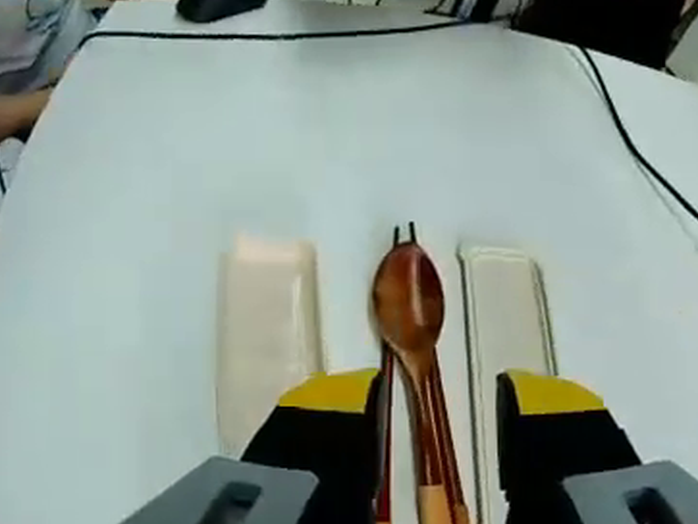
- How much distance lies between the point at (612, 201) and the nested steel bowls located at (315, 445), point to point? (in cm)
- Not visible.
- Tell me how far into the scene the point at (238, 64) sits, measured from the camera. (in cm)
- 31.1cm.
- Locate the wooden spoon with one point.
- (407, 341)
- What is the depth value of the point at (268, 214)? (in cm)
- 24.6cm.
